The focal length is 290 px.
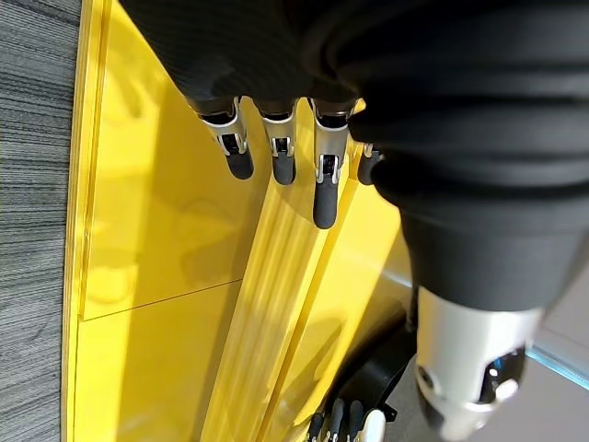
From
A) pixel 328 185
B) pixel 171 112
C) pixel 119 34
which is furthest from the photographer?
pixel 171 112

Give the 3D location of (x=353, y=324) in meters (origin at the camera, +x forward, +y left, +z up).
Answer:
(0.247, -0.046, -0.074)

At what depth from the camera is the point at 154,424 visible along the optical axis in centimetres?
62.1

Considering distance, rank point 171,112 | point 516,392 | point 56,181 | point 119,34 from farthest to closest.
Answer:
point 516,392, point 56,181, point 171,112, point 119,34

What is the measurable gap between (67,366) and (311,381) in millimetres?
429

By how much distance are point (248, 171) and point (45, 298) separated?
62.5cm

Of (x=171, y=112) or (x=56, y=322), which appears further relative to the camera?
(x=56, y=322)

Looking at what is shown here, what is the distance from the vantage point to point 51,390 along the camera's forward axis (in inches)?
24.42

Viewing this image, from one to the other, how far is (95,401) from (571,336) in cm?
94.3

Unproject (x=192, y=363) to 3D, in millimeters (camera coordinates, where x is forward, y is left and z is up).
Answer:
(630, 235, -274)

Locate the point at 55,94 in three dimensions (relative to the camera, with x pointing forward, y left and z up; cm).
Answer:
(44.2, 37.7, 22.1)

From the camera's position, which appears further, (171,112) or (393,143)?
(171,112)

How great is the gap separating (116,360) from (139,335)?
0.051 m

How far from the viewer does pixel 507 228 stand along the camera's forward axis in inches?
1.90

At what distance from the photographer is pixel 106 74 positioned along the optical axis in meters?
0.321

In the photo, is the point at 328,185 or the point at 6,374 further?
the point at 6,374

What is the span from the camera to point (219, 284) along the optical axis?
0.588 metres

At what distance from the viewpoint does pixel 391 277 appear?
0.910 ft

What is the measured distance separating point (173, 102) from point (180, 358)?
1.593 feet

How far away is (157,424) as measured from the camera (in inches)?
24.87

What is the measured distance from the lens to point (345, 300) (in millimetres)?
217

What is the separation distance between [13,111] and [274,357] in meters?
0.545

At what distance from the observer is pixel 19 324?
527 mm
